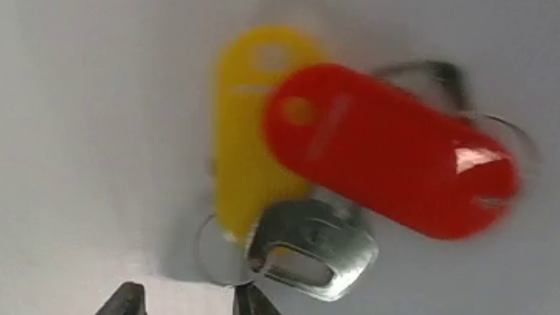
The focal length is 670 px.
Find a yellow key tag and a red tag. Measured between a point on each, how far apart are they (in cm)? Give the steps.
Yellow key tag: at (273, 50), depth ≈ 12.9 cm
Red tag: at (356, 135), depth ≈ 12.3 cm
Gap in the image plane ≈ 2.2 cm
Depth gap = 12.9 - 12.3 = 0.6 cm
Total distance = √(gap in the image plane² + depth gap²) = √(2.2² + 0.6²) = 2.3 cm
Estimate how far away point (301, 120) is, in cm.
12.6
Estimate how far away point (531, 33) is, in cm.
11.3
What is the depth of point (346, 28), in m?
0.123
